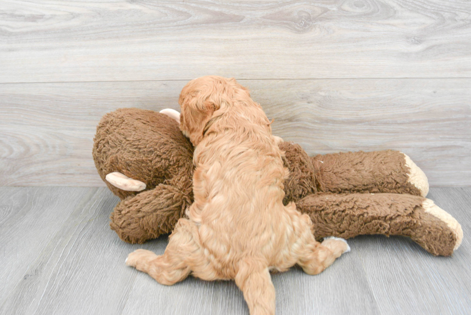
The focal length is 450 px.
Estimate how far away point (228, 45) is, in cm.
73.9
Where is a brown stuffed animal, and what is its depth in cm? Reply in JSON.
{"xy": [309, 186], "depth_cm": 71.2}
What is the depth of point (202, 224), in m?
0.604
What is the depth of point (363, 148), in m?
0.808
